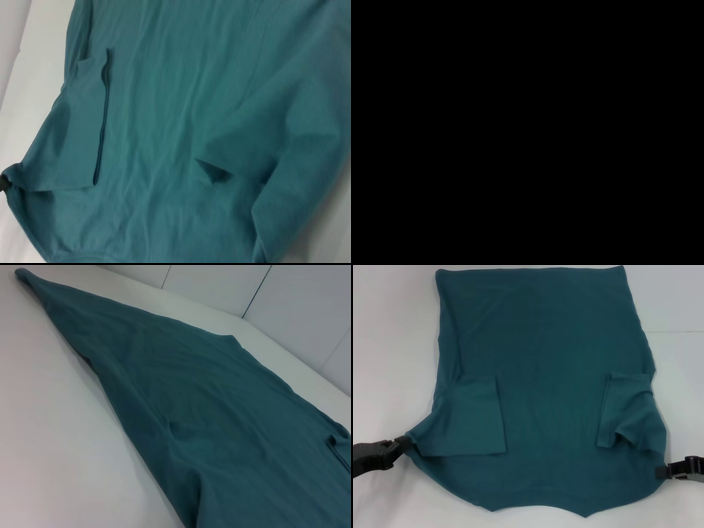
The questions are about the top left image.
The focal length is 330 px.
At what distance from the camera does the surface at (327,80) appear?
21.2 cm
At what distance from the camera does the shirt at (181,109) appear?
31.2 cm
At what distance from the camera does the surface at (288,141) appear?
22.4 cm
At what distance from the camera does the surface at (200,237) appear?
25.5 cm
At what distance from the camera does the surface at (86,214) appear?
38.2 cm
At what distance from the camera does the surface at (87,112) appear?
44.2 cm
